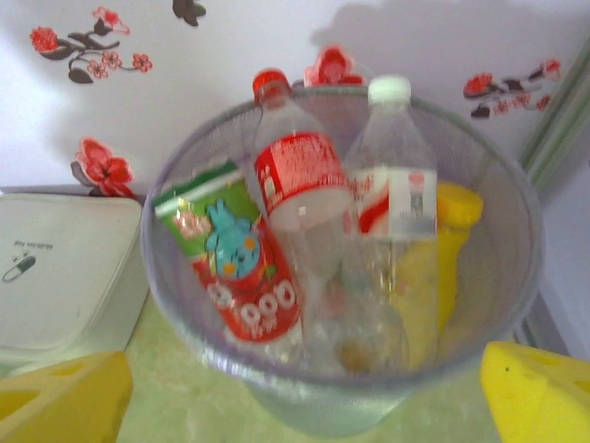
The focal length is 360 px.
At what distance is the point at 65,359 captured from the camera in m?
0.397

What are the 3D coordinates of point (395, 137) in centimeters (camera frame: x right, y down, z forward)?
(7.3, -6.1, 26.3)

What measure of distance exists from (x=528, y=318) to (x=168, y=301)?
503mm

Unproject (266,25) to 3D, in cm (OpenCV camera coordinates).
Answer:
(-2.9, -20.0, 37.0)

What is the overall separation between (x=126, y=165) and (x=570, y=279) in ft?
1.995

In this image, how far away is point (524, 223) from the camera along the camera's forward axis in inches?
8.96

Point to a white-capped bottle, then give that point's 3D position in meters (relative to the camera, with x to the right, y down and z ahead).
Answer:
(398, 198), at (0.071, -0.016, 0.247)

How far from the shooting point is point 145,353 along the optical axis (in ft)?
1.521

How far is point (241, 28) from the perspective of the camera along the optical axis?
1.222 ft

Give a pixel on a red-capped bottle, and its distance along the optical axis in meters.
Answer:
(300, 180), 0.235 meters

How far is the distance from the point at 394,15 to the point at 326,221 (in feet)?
0.827

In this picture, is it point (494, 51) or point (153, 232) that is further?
point (494, 51)

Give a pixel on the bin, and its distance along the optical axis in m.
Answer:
(151, 260), 0.216 m

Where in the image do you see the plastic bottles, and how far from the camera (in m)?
(319,241), 0.245 m

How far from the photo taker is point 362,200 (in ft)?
0.844

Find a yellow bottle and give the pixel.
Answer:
[454, 241]

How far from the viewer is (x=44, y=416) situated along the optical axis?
0.214 ft

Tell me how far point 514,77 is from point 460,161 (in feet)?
0.631

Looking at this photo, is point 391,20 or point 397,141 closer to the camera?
point 397,141

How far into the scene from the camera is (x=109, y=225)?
48.3cm

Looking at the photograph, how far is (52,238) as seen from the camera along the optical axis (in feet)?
1.555

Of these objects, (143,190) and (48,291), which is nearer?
(48,291)
